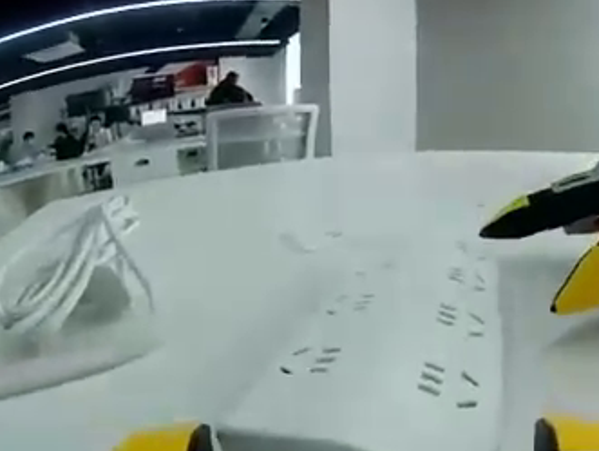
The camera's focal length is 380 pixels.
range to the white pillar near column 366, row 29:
234.8 cm
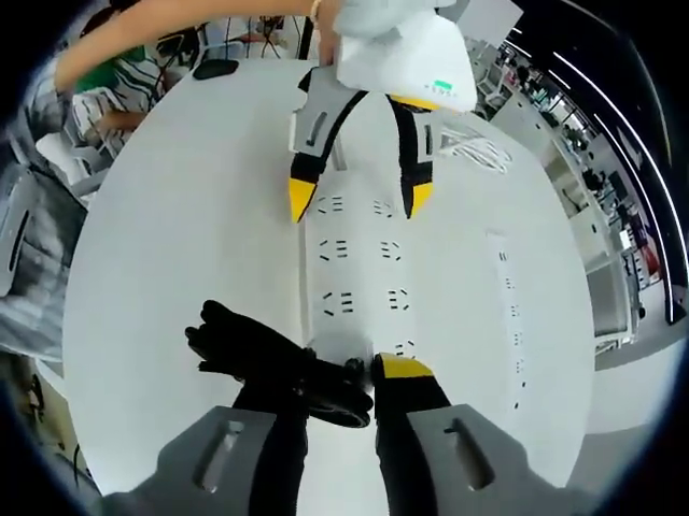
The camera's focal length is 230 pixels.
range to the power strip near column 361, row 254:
19.3 cm
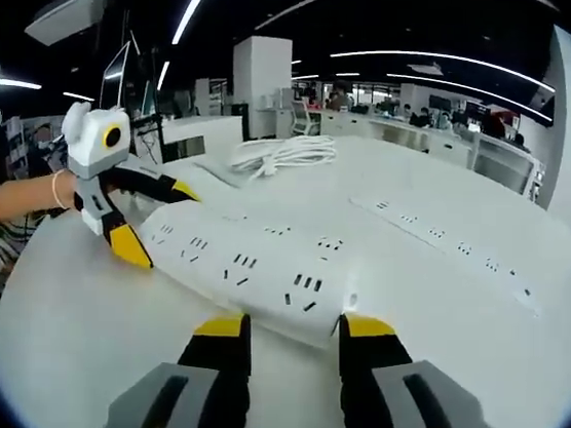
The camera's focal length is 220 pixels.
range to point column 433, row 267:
16.5 cm
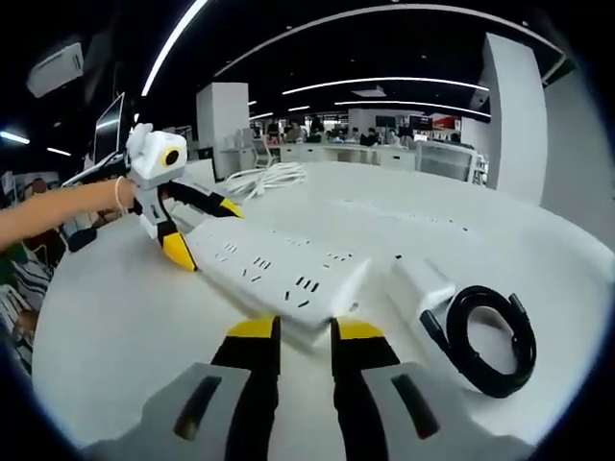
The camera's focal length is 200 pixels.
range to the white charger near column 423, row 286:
11.7 cm
